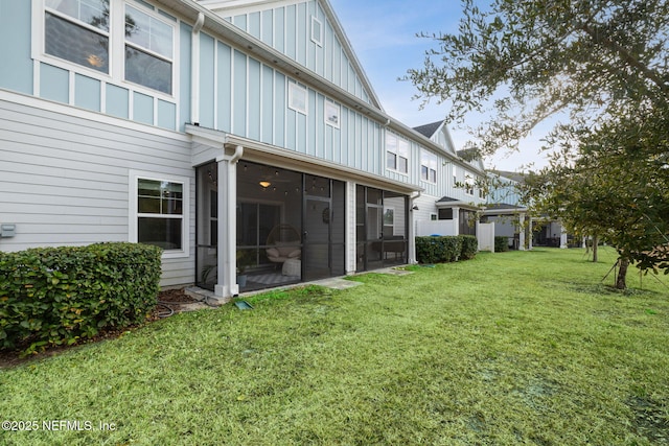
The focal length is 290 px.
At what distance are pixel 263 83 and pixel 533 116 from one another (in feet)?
21.1

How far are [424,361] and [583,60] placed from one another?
268 centimetres

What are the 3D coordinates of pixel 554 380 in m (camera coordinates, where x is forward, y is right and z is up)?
(2.53, 1.92, -1.38)

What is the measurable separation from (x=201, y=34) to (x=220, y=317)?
5.76m

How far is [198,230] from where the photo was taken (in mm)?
6047

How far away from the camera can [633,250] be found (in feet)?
4.57

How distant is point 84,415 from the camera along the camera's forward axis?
79.8 inches

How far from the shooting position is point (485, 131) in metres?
2.70

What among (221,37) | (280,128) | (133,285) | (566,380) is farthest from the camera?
(280,128)

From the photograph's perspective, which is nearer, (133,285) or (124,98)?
(133,285)

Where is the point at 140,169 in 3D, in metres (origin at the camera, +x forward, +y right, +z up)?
(5.32, -3.56, 0.98)

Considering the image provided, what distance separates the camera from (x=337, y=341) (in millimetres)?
3322

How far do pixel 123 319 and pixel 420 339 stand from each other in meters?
3.63

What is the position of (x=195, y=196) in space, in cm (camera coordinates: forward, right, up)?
(605, -289, 54)

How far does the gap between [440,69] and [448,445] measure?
2.78 metres

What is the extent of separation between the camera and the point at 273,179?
674cm

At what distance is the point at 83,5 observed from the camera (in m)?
4.69

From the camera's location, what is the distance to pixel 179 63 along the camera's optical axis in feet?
18.8

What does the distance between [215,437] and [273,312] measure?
2.59 meters

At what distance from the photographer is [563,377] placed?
2.58m

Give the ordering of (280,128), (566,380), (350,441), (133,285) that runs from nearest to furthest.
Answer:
(350,441) < (566,380) < (133,285) < (280,128)

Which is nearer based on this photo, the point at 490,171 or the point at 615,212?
the point at 615,212

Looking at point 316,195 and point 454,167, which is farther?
point 454,167
